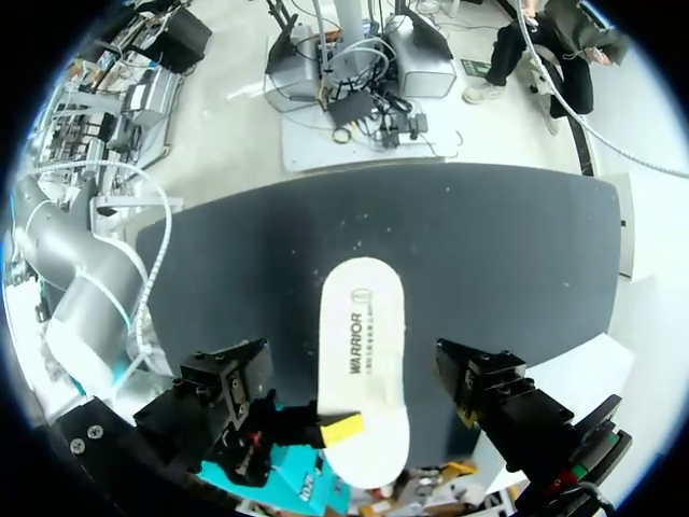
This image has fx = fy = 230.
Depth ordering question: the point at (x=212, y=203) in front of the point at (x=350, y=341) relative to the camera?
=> No
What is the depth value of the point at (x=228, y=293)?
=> Roughly 0.351 meters
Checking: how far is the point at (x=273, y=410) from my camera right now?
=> Roughly 0.179 meters
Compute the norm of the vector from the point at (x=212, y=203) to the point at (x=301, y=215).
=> Roughly 0.173 meters
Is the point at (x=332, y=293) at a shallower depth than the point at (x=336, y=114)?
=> Yes
